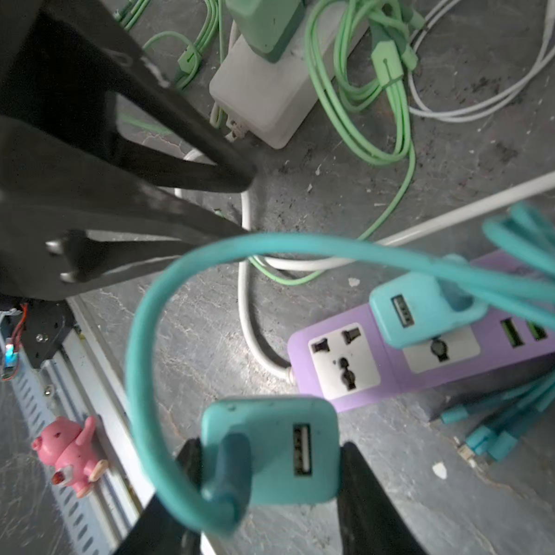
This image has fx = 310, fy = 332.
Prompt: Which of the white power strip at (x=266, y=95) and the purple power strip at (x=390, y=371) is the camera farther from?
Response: The white power strip is farther.

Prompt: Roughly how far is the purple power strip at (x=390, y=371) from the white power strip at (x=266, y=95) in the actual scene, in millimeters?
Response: Estimated: 195 mm.

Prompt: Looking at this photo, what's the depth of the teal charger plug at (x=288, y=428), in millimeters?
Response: It's roughly 89 mm from the lens.

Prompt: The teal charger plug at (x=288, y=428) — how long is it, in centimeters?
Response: It's about 3.9 cm long.

